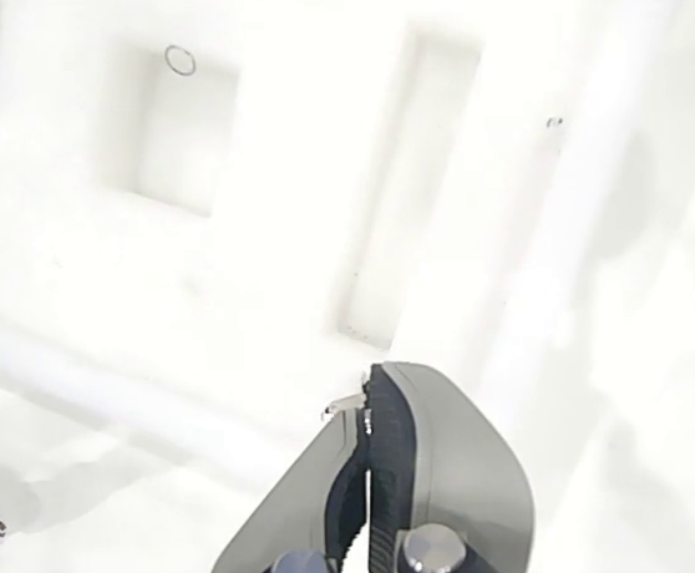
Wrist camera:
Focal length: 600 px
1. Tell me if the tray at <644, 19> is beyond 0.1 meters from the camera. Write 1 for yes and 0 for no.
1
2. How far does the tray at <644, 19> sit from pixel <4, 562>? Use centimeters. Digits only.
35.9
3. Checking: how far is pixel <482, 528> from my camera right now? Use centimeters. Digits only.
8.9
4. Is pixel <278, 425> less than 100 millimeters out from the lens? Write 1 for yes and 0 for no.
0
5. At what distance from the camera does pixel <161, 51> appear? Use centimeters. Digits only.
21.5
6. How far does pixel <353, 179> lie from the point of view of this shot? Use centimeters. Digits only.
19.8
